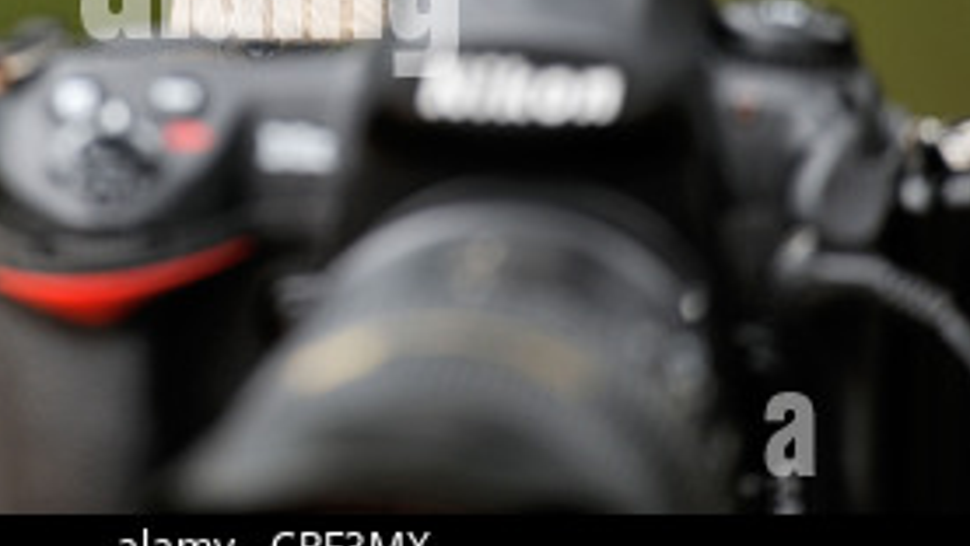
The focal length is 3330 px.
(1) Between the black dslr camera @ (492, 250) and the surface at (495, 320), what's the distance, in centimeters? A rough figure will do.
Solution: 2
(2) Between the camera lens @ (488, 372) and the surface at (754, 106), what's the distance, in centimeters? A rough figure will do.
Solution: 8
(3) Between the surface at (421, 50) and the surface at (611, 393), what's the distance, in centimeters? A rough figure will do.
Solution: 6
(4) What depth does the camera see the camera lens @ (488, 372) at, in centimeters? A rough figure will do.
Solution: 41
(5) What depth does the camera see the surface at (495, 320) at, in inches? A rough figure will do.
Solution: 17
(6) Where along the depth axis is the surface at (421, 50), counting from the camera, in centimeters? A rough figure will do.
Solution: 45
